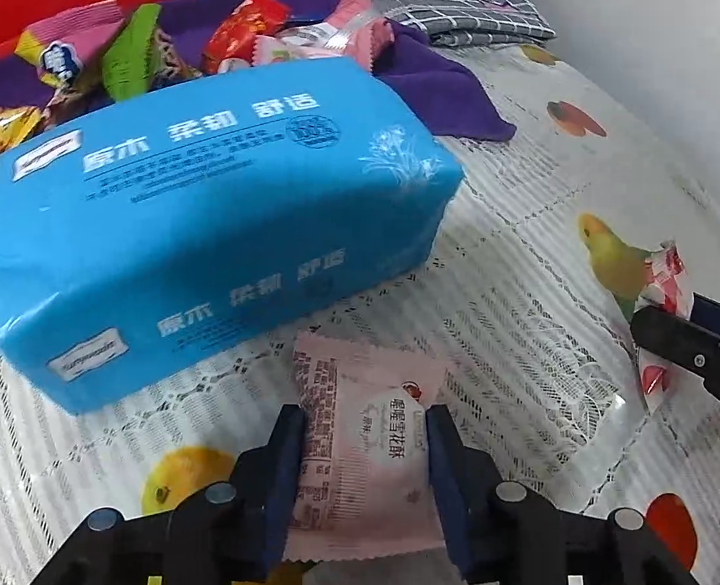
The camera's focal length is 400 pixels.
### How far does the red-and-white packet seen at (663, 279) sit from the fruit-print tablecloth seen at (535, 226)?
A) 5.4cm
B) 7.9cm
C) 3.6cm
B) 7.9cm

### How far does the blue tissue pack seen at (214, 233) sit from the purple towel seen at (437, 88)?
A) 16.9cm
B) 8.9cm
A) 16.9cm

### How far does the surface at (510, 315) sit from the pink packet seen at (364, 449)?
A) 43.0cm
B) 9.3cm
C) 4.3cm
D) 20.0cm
B) 9.3cm

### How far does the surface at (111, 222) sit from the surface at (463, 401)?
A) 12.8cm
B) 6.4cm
A) 12.8cm

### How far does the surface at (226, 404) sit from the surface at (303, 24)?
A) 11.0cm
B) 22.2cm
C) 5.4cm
B) 22.2cm

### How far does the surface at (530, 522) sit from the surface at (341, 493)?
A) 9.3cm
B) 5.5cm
B) 5.5cm

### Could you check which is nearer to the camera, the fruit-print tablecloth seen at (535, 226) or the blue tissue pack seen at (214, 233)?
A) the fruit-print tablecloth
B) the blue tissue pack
B) the blue tissue pack

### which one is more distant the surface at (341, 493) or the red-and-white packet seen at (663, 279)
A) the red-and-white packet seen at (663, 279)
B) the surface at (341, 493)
A) the red-and-white packet seen at (663, 279)

